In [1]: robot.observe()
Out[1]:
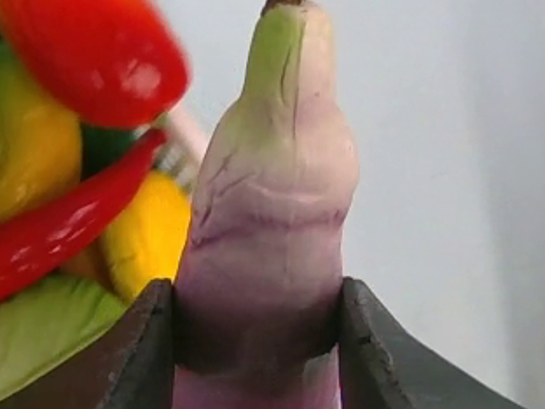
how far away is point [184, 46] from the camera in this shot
Around 39.5 centimetres.
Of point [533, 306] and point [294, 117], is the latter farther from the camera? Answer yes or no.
no
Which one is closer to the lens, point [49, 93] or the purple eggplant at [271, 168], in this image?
The purple eggplant at [271, 168] is in front.
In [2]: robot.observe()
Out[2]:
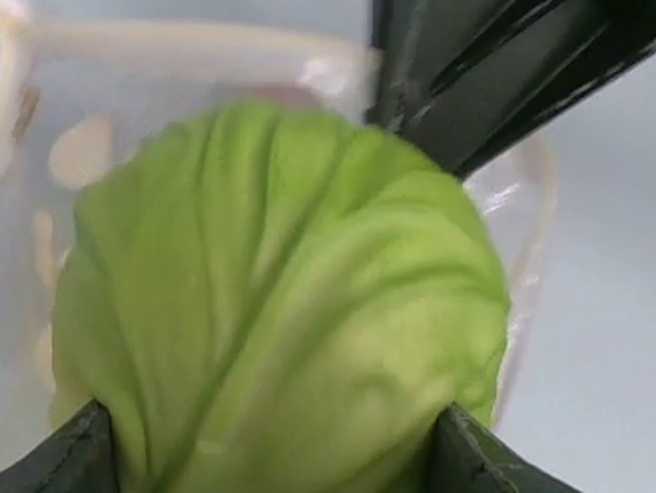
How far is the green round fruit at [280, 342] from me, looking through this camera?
12.5 centimetres.
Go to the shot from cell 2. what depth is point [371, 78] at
About 17.7 centimetres.
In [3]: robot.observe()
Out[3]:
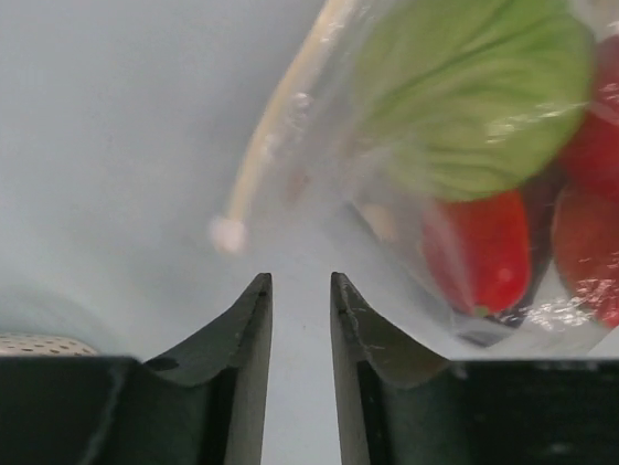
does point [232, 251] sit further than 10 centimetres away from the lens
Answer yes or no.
yes
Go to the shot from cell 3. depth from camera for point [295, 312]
28.9 centimetres.
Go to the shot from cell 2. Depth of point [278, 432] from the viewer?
I'd say 12.4 centimetres.
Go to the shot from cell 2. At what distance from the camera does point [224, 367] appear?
Point [224, 367] sits about 12.4 centimetres away.
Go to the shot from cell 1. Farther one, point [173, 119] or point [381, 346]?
Point [173, 119], it's more distant.
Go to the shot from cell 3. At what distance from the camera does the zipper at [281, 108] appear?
I'd say 27.8 centimetres.
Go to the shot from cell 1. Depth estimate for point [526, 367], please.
Point [526, 367] sits about 40.2 centimetres away.
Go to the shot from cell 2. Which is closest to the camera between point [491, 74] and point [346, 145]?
Point [346, 145] is the nearer one.
